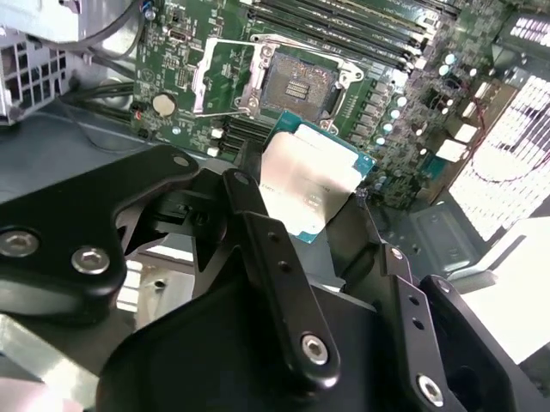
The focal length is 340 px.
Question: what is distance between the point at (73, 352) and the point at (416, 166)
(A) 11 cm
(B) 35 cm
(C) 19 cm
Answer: B

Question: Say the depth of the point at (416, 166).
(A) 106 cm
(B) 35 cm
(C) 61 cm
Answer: B

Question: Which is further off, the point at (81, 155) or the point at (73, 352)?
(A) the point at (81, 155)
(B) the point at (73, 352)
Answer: A

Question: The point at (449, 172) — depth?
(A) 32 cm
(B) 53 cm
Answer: A

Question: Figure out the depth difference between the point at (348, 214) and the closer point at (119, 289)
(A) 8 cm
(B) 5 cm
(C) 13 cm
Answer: A

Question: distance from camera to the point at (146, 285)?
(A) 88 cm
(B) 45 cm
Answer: B

